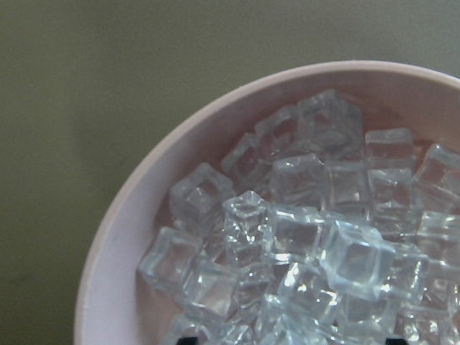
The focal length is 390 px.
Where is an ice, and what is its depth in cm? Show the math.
Position in the image: (165, 268)
Endpoints: (153, 287), (186, 233)
Apparent size = sqrt((186 - 153)^2 + (287 - 233)^2) = 63 px
Actual size: about 2.9 cm
Distance = focal length * actual size / apparent size = 390 * 2.9 / 63 = 18.0 cm
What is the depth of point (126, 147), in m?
0.232
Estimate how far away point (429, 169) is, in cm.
18.8
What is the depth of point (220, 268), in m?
0.186
